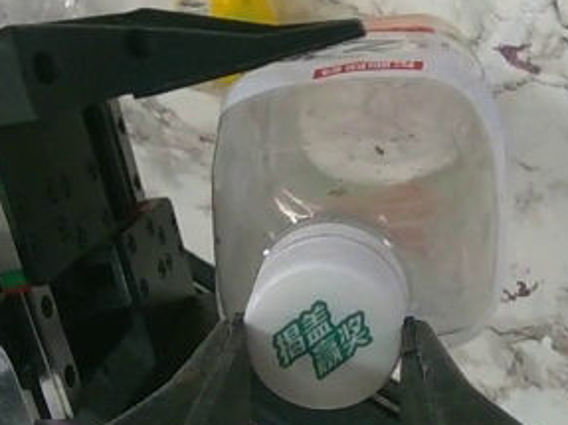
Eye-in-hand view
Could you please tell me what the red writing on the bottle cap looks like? The writing on the bottle cap is actually green, in Chinese characters.
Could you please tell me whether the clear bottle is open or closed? Closed, with its cap on
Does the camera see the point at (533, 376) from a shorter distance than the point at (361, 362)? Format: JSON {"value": false}
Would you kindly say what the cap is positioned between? The cap is between the two dark gripper fingers at the bottom of the photo.
